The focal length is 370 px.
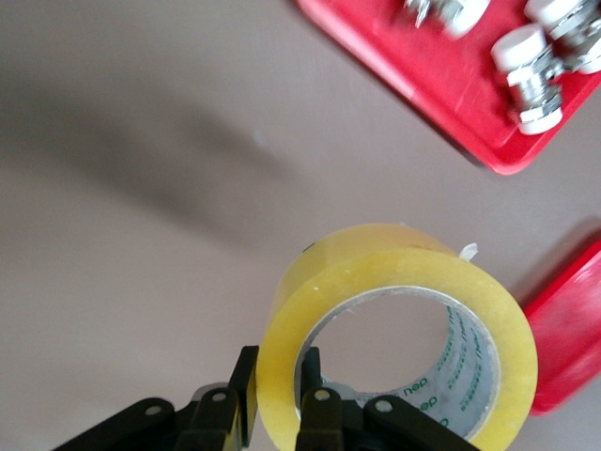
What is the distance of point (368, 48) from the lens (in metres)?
0.33

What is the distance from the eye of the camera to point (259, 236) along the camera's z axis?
1.384 ft

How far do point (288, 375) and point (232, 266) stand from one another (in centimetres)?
30.8

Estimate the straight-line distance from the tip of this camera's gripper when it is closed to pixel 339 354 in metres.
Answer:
0.38

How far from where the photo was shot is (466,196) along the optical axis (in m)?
0.45

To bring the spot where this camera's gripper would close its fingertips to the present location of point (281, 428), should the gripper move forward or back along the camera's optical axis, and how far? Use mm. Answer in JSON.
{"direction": "back", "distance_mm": 22}

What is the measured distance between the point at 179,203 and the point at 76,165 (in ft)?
0.33

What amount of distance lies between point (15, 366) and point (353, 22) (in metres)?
0.54

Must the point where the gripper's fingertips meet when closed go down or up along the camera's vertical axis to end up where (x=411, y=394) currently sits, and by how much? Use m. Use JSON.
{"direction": "down", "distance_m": 0.019}

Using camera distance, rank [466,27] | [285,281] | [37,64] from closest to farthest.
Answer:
[285,281] → [37,64] → [466,27]

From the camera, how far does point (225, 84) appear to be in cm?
33.9

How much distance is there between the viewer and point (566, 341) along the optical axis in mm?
545

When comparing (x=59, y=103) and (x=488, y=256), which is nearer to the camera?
(x=59, y=103)

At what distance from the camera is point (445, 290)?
0.13 metres

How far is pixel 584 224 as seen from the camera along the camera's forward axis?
51.3 centimetres

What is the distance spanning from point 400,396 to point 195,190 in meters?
0.29

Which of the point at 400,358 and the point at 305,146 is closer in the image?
the point at 305,146

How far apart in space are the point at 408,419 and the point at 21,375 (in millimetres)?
527

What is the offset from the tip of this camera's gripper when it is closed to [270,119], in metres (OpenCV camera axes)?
(-0.022, -0.172, 0.199)

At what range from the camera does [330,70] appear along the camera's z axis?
352mm

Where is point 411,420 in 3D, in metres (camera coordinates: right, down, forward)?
(0.030, 0.054, 0.102)

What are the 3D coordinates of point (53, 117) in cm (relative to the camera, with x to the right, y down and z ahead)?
(-22.4, -10.0, 32.3)

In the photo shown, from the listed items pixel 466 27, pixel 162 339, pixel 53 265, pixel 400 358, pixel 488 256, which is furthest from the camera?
pixel 400 358

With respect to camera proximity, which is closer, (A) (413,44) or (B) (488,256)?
(A) (413,44)

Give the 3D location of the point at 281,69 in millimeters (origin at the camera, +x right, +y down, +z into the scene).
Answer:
(-21, -152, 343)

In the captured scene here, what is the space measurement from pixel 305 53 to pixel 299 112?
5.4 centimetres

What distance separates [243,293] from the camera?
0.46m
